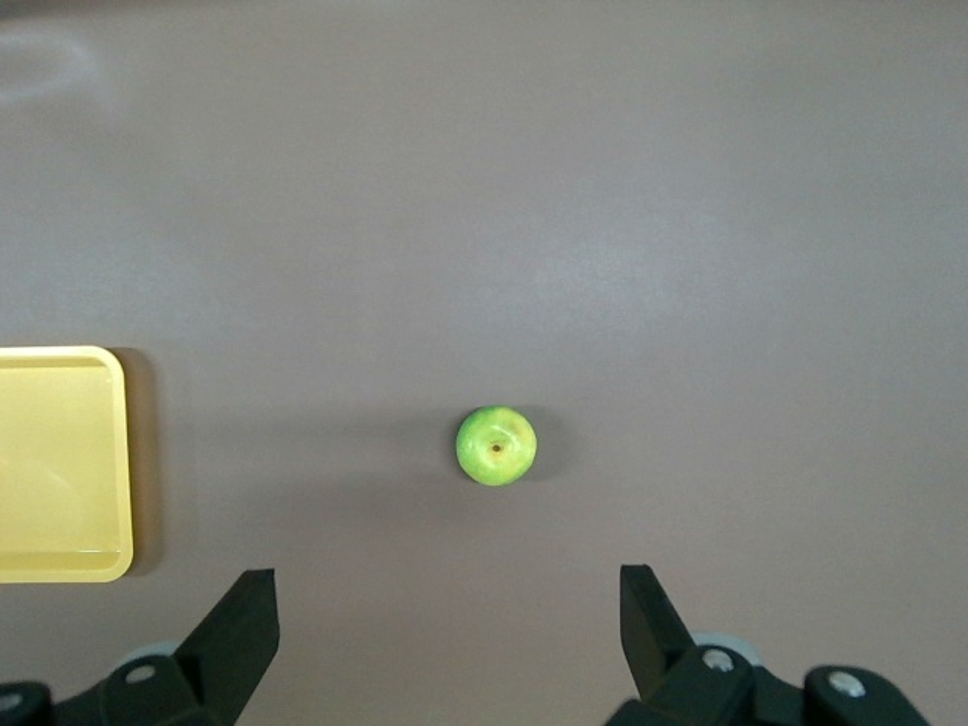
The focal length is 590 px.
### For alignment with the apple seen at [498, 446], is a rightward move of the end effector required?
Yep

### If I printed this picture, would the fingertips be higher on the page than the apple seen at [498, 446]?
Nope.

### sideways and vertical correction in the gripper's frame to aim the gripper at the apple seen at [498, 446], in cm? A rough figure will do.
Right by 3 cm / down by 7 cm.

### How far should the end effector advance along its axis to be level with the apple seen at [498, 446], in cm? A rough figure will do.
Approx. 41 cm.

